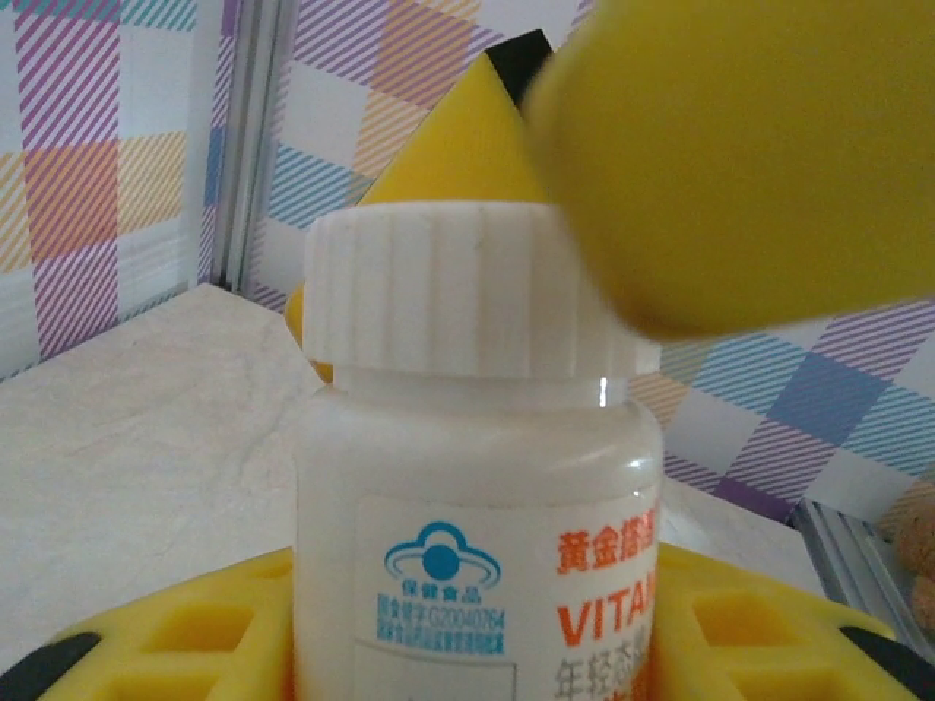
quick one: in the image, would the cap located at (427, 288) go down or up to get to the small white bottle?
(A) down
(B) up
(A) down

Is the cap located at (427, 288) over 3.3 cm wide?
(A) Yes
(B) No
(B) No

